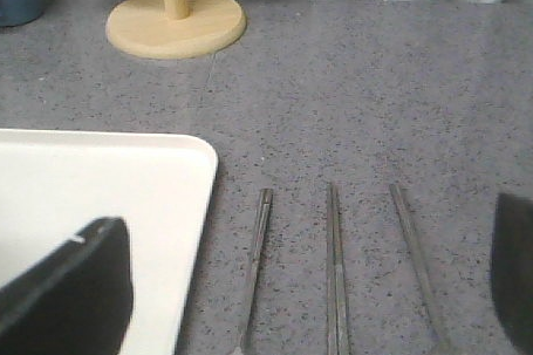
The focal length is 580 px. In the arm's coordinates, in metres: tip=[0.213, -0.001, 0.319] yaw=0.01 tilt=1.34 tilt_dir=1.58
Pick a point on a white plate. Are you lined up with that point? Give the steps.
White plate: pixel (15, 191)
Spot straight below the gripper: below the picture
Error right in the picture ≈ -0.219 m
Error up in the picture ≈ 0.232 m
Picture right, in the arm's axes = (cos(yaw), sin(yaw)) = (cos(0.01), sin(0.01)) = (1.000, 0.010)
Picture up, in the arm's axes = (-sin(yaw), cos(yaw)) = (-0.010, 1.000)
Move = error right × picture right + error up × picture up = -0.219 × (1.000, 0.010) + 0.232 × (-0.010, 1.000) = (-0.221, 0.230) m
New position = tip + move = (0.213, -0.001) + (-0.221, 0.230) = (-0.008, 0.229) m
Distance to move = √((-0.221)² + 0.230²) = 0.319 m
Lined up (within 0.02 m)? 0.319 ≥ 0.02, so no
